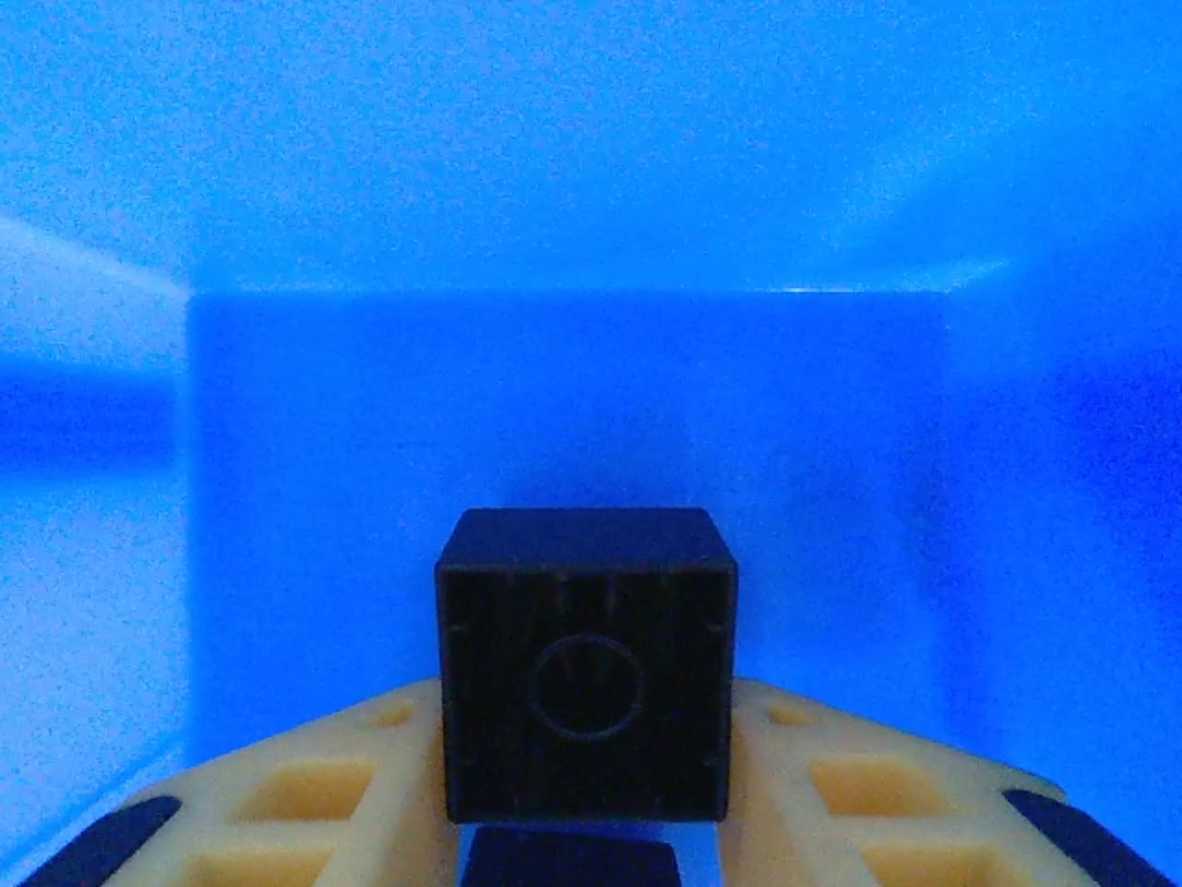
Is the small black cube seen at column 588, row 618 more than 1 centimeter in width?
Yes.
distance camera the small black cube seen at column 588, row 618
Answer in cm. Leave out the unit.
7.6
